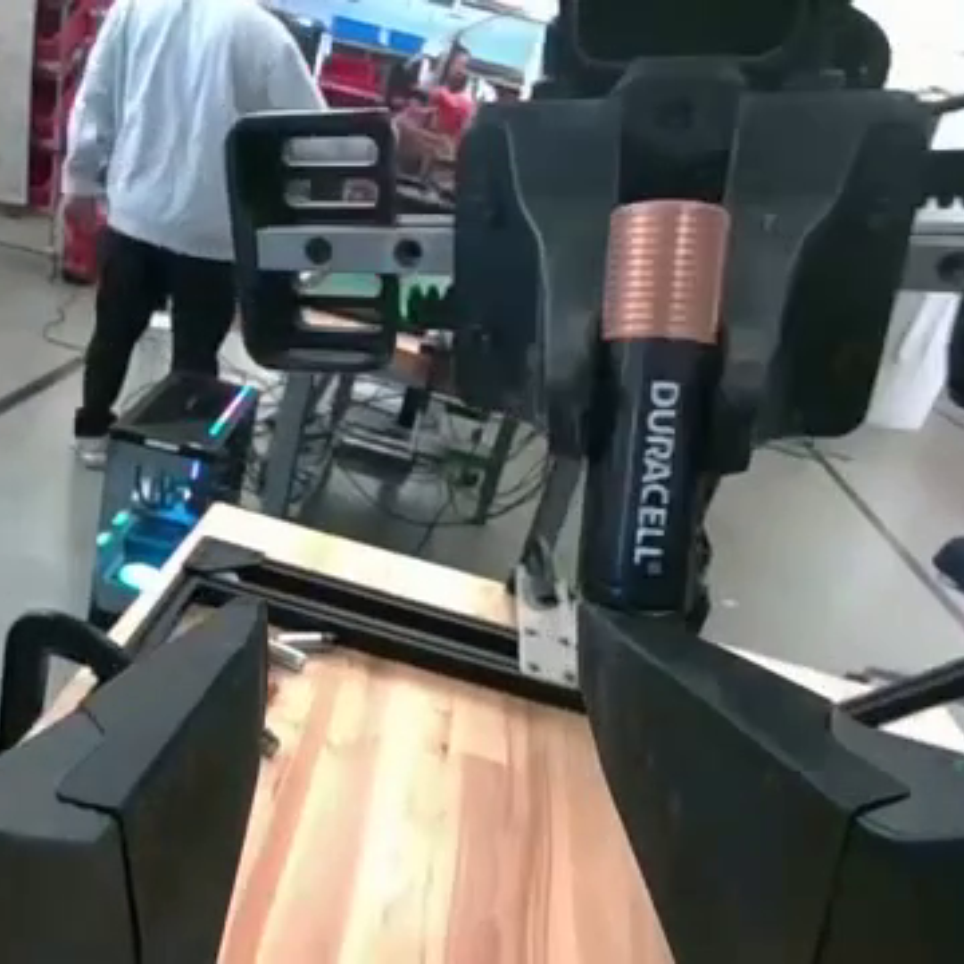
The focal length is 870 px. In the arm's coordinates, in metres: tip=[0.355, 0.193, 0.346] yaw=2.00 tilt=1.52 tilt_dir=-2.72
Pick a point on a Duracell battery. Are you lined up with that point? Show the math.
Duracell battery: pixel (665, 231)
Where the gripper would land if lowered vertically: below the picture
Error right in the picture ≈ 0.021 m
Error up in the picture ≈ 0.024 m
Picture right, in the arm's axes = (cos(yaw), sin(yaw)) = (cos(2.00), sin(2.00)) = (-0.416, 0.909)
Picture up, in the arm's axes = (-sin(yaw), cos(yaw)) = (-0.909, -0.416)
Move = error right * picture right + error up * picture up = 0.021 * (-0.416, 0.909) + 0.024 * (-0.909, -0.416) = (-0.031, 0.009) m
Target = tip + move = (0.355, 0.193) + (-0.031, 0.009) = (0.324, 0.202) m
Distance to move = sqrt((-0.031)^2 + 0.009^2) = 0.032 m
Lined up (within 0.02 m)? 0.032 >= 0.02, so no
